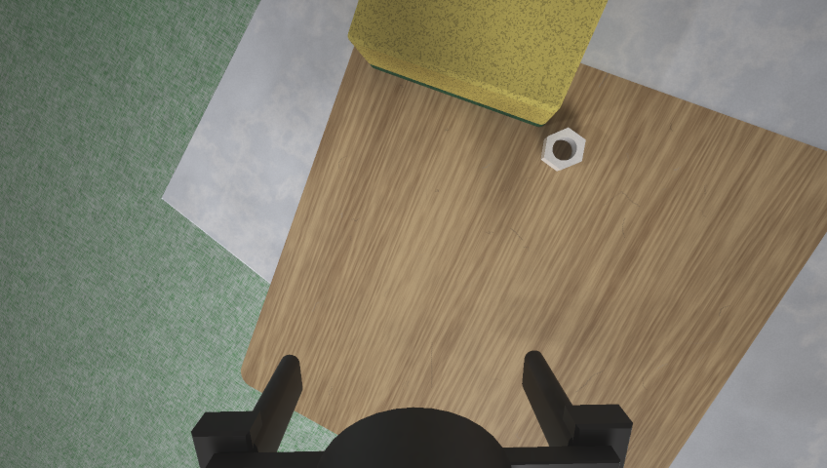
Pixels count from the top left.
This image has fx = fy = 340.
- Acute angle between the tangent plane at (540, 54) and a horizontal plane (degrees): 0 degrees
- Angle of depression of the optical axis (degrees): 77 degrees
